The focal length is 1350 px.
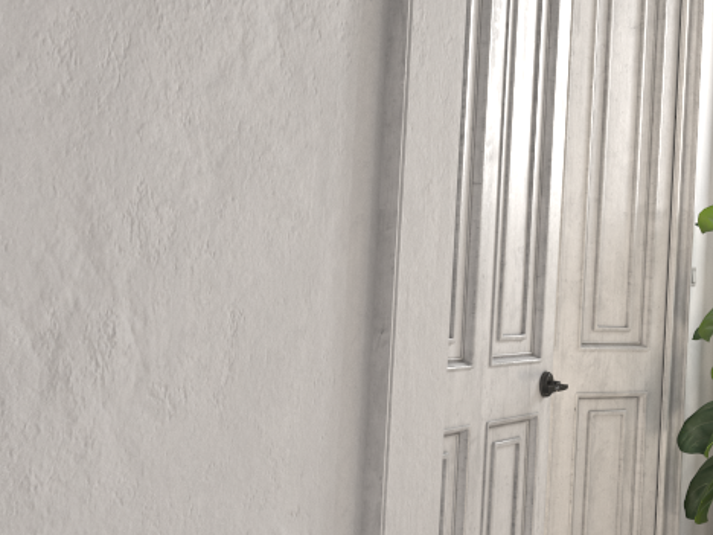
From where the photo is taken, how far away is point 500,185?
3.84 m

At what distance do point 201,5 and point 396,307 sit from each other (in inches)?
39.5

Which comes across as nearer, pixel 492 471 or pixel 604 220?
pixel 492 471

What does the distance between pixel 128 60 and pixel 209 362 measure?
0.62 meters

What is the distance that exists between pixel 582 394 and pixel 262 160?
246 cm

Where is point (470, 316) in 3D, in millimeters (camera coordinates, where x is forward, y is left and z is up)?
(3735, -313, -134)

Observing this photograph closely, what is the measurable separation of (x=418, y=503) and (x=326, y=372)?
23.6 inches

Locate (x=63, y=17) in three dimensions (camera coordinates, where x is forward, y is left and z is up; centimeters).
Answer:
(226, 49, 42)

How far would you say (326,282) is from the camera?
3.03m

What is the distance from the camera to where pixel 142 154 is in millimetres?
2453

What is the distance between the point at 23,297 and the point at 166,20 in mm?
612

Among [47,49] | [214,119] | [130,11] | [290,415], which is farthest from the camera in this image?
[290,415]

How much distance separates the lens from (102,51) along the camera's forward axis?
7.69ft

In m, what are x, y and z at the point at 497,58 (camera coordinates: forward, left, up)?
(3.79, -0.40, 0.59)

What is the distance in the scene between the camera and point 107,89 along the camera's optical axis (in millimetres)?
2361

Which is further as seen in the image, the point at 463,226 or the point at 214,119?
the point at 463,226

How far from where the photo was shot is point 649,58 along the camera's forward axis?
5106 mm

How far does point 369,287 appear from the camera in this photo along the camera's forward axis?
10.5 ft

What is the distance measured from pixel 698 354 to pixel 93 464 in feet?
12.0

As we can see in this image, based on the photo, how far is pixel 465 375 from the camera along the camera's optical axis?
3708 millimetres

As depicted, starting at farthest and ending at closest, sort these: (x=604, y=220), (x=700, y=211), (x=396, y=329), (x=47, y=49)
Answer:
1. (x=700, y=211)
2. (x=604, y=220)
3. (x=396, y=329)
4. (x=47, y=49)

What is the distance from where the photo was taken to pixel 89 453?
2370mm

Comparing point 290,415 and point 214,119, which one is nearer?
point 214,119
